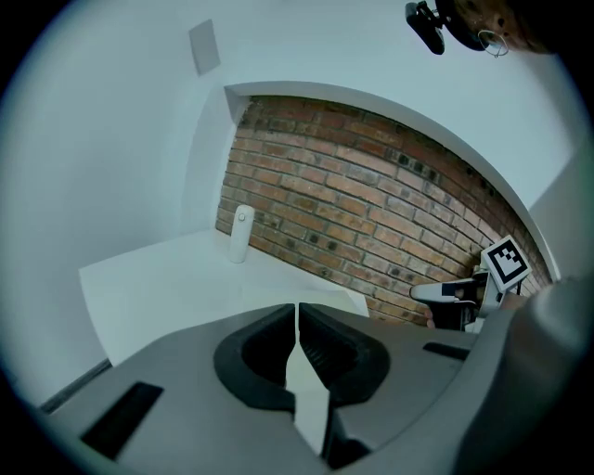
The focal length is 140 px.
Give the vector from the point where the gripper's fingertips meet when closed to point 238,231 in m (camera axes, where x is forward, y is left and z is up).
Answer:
(0.355, 0.211, 0.069)

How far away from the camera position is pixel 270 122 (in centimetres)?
53.6

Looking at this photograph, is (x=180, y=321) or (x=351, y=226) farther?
(x=351, y=226)

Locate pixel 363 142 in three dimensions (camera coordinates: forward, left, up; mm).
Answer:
(463, -263, 370)

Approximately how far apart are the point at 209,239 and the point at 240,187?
0.29 meters

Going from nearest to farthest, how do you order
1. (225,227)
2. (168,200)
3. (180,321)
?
(180,321) → (168,200) → (225,227)

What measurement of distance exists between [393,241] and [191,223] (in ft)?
2.98

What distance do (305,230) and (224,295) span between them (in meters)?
0.39

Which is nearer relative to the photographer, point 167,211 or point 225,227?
point 167,211

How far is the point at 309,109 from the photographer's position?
1.579ft

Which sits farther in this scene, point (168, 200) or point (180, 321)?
point (168, 200)

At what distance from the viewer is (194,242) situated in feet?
1.76

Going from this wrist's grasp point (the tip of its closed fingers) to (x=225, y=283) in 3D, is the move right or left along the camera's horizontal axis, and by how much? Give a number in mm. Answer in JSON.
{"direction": "left", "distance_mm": 234}

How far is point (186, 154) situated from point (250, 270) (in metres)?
0.54

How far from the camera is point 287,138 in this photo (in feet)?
1.75

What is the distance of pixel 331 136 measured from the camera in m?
0.49

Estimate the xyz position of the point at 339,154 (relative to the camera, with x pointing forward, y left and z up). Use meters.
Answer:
(0.498, -0.169, 0.324)

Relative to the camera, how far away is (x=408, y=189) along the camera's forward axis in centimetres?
45.2

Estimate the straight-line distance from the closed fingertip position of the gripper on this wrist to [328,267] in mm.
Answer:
512

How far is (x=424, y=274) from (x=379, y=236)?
11.59 inches

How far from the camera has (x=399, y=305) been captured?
54.0cm

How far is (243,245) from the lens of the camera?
1.621 feet

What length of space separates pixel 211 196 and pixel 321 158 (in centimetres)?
56.2

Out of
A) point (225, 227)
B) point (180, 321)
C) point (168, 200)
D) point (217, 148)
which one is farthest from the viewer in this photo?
point (225, 227)

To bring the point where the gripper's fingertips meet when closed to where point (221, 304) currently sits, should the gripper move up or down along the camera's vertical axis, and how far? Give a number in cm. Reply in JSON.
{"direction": "down", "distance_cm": 13.6}

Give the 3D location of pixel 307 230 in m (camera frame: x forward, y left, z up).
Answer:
(0.590, -0.047, 0.023)

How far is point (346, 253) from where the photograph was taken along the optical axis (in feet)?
1.85
